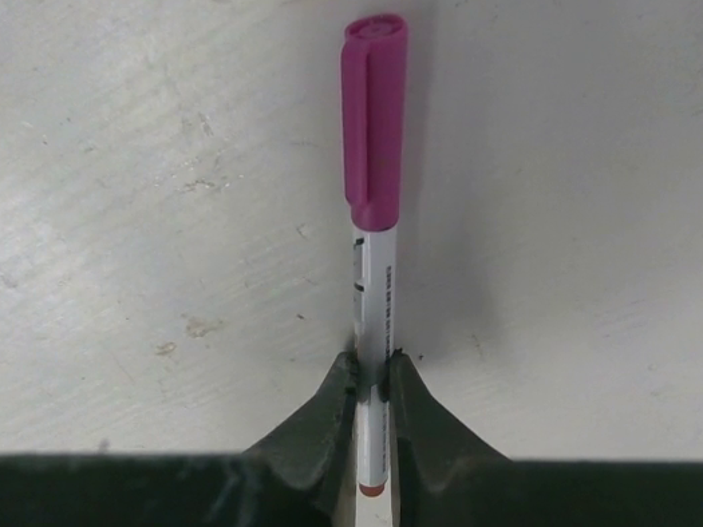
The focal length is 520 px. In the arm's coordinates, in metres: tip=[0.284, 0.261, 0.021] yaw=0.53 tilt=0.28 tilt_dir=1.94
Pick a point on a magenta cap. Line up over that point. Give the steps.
Magenta cap: at (374, 47)
Spot straight below the gripper: (375, 359)
Gap right in the picture ≈ -0.001 m
Gap up in the picture ≈ 0.084 m
Picture right, in the arm's axes = (cos(yaw), sin(yaw)) = (cos(0.53), sin(0.53)) = (0.863, 0.506)
Picture up, in the arm's axes = (-sin(yaw), cos(yaw)) = (-0.506, 0.863)
Move = gap right * picture right + gap up * picture up = -0.001 * (0.863, 0.506) + 0.084 * (-0.506, 0.863) = (-0.043, 0.072) m
New position = tip + move = (0.284, 0.261) + (-0.043, 0.072) = (0.241, 0.333) m
Length of the move = sqrt((-0.043)^2 + 0.072^2) = 0.084 m
Lined up before moving (within 0.02 m)? 0.084 >= 0.02, so no
